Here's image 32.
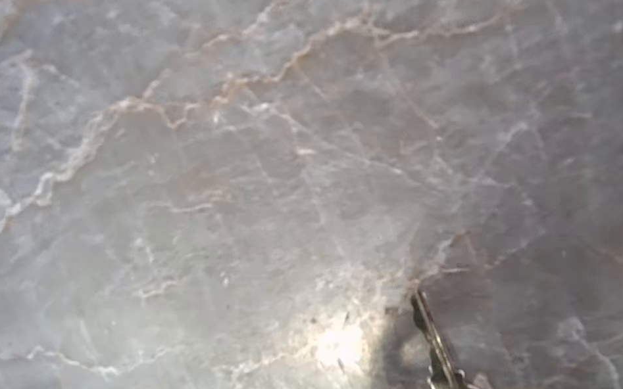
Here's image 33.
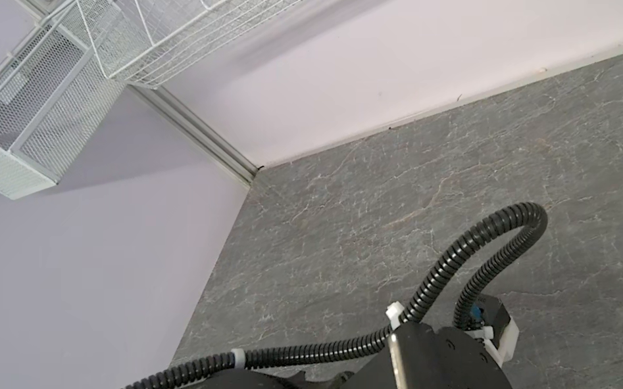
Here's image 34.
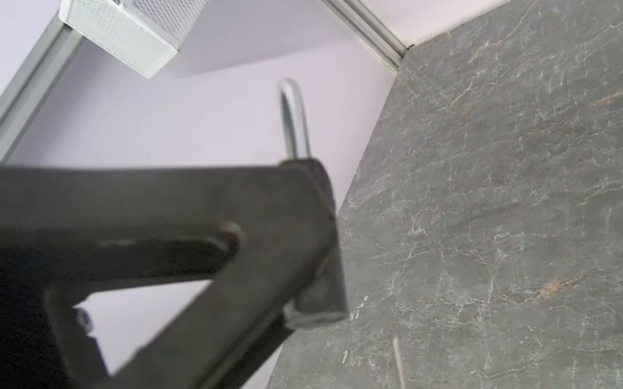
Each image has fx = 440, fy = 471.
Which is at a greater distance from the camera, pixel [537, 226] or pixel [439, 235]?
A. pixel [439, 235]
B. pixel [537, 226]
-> A
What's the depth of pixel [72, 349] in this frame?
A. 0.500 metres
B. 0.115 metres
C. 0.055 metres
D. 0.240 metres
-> B
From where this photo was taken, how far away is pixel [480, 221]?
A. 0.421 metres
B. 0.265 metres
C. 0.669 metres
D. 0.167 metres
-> A
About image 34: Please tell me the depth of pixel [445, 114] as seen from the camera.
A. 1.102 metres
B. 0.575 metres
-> B
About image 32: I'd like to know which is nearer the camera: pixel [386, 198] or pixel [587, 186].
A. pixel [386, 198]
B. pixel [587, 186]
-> B
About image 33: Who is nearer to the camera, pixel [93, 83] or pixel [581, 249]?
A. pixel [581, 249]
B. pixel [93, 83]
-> A
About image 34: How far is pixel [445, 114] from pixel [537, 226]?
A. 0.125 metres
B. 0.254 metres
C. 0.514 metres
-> B
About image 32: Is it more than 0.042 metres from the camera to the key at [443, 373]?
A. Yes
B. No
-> A
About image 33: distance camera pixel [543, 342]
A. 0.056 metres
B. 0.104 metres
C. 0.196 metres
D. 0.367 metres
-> D
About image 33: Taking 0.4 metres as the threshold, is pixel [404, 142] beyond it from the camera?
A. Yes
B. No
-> A
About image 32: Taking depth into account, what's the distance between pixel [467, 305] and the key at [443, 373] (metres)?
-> 0.018 metres
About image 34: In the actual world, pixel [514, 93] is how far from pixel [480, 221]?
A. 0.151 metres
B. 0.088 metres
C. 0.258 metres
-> A
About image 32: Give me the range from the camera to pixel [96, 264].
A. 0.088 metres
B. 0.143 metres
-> B
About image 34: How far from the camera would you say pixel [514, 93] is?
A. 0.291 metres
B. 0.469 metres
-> B
